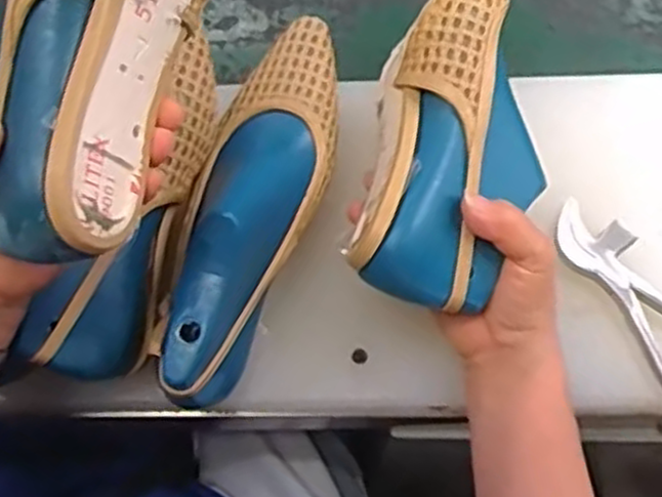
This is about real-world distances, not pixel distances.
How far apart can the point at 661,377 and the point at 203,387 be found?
0.271m

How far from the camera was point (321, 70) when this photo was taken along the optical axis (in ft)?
1.643

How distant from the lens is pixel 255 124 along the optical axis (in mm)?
492

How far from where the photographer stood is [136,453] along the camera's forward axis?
1.862 ft

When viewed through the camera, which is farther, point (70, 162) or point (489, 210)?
point (489, 210)

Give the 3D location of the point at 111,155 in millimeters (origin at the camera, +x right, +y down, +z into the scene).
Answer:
(-94, -40, 321)

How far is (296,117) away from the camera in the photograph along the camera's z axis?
0.496m

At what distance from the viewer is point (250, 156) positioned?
0.467 m

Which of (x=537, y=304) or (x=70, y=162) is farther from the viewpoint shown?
(x=537, y=304)

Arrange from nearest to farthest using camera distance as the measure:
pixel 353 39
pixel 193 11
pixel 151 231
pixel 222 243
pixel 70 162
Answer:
1. pixel 70 162
2. pixel 193 11
3. pixel 222 243
4. pixel 151 231
5. pixel 353 39

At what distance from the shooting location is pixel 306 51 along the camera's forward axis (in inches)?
19.77

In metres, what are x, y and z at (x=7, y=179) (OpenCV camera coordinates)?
(-0.138, -0.029, 0.318)

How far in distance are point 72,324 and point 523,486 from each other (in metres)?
0.262

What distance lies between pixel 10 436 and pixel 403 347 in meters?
0.274

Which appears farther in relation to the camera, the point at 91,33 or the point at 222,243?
the point at 222,243

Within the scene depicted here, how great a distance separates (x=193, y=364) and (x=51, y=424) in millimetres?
191

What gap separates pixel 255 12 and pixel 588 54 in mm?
275

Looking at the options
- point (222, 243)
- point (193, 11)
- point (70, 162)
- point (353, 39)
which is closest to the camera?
point (70, 162)

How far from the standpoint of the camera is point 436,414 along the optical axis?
48.0 cm

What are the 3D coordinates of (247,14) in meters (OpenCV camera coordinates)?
(-0.072, -0.200, 0.641)

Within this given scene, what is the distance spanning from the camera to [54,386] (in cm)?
47.5

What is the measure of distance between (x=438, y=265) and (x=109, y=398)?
221 millimetres

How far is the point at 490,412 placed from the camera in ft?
1.461
